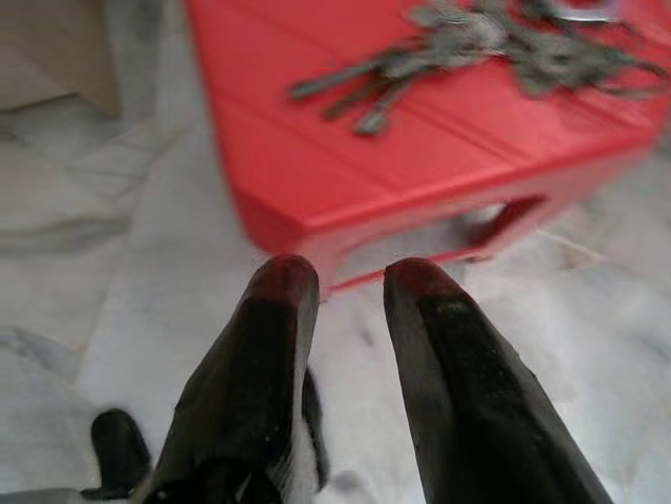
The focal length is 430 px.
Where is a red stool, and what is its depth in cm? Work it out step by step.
Pixel: (467, 146)
Edge pixels: (220, 146), (650, 146)
Span in the image = 650 - 220 = 430 px
Actual span ~ 22.8 cm
Depth = focal length * actual span / span in the image = 430 * 22.8 / 430 = 22.8 cm
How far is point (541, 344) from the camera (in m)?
0.652
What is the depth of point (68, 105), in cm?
83.8
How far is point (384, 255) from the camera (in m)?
0.671
